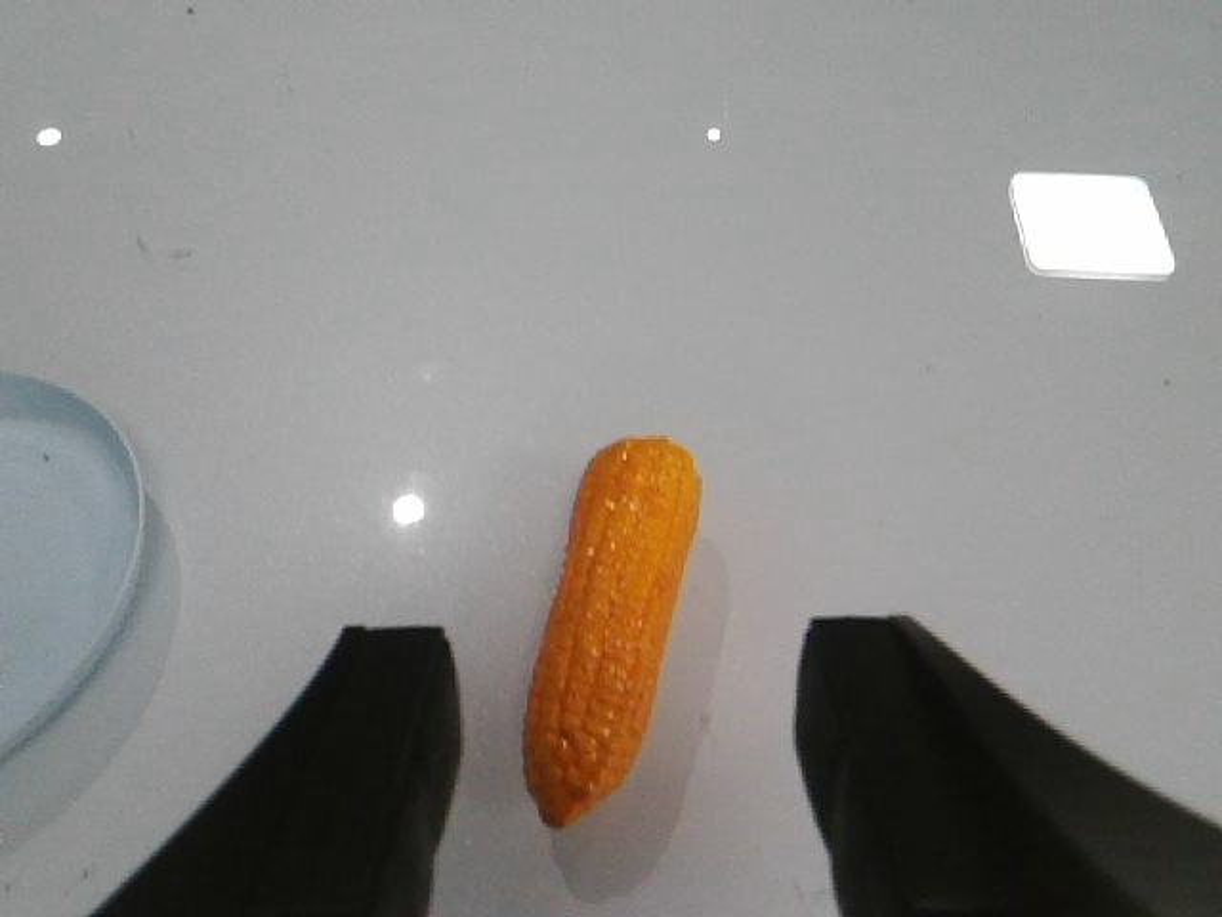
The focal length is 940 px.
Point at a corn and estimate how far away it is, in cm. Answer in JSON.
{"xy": [638, 497], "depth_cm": 31.9}
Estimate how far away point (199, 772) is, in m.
0.31
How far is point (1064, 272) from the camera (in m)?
0.45
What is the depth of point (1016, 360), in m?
0.41
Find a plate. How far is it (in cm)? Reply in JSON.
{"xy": [69, 476], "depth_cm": 38.2}
